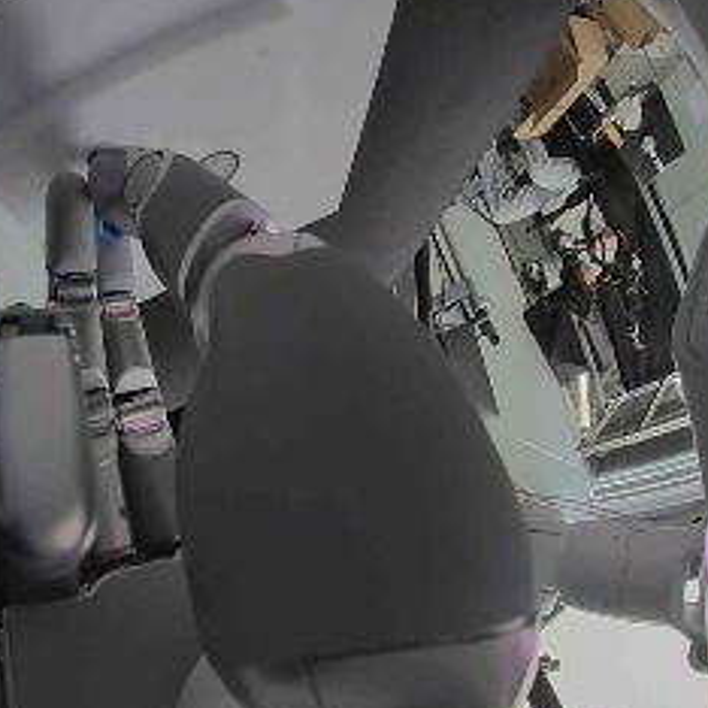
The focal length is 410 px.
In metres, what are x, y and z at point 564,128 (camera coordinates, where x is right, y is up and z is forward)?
(1.353, 1.030, 2.276)

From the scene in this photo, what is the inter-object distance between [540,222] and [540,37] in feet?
10.324

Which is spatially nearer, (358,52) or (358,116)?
(358,52)

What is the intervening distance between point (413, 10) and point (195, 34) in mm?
100

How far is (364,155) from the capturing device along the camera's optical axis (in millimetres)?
239

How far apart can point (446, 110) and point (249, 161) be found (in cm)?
14.2

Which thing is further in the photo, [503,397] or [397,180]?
[503,397]

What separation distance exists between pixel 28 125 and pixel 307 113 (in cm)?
11.4

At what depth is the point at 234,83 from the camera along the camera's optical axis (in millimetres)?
122

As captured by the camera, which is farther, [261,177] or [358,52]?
[261,177]

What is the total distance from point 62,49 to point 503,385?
10.796 ft

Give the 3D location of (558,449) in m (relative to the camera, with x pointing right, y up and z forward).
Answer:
(1.685, -0.612, 3.217)

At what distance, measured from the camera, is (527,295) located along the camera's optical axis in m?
3.155

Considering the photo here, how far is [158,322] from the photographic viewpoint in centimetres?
28.1

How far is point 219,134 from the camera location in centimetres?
13.9

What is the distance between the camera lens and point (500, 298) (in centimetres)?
312.8

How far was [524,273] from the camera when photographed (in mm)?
3114

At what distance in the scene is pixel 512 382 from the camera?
3141 millimetres

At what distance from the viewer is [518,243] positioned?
3.089 m

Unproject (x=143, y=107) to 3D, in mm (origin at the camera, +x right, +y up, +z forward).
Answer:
(-63, 64, 106)

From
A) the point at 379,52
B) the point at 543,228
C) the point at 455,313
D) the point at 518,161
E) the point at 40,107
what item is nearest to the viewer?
the point at 40,107

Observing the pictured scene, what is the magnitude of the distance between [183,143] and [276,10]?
52 mm

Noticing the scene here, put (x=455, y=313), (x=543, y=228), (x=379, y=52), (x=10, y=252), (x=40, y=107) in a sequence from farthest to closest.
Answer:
1. (x=543, y=228)
2. (x=455, y=313)
3. (x=379, y=52)
4. (x=10, y=252)
5. (x=40, y=107)
